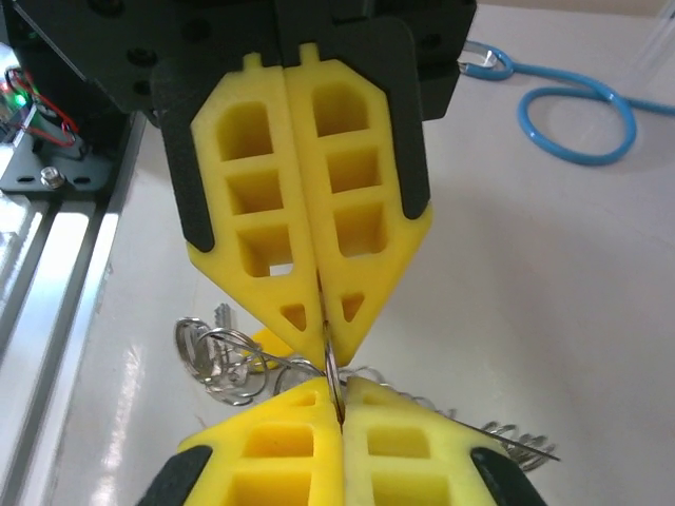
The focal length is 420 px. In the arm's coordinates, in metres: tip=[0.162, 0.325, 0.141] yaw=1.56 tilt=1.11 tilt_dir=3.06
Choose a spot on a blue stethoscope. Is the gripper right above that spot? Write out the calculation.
Blue stethoscope: at (599, 159)
Where the gripper would land: (303, 484)
Offset right in the image ~ 0.248 m
Offset up in the image ~ 0.257 m
Image right, in the arm's axes = (cos(yaw), sin(yaw)) = (cos(1.56), sin(1.56)) = (0.011, 1.000)
Image up, in the arm's axes = (-sin(yaw), cos(yaw)) = (-1.000, 0.011)
Move = offset right * image right + offset up * image up = 0.248 * (0.011, 1.000) + 0.257 * (-1.000, 0.011) = (-0.254, 0.251) m
New position = tip + move = (0.162, 0.325) + (-0.254, 0.251) = (-0.092, 0.576) m
Length of the move = sqrt((-0.254)**2 + 0.251**2) = 0.357 m
Lined up (within 0.02 m)? 0.357 >= 0.02, so no
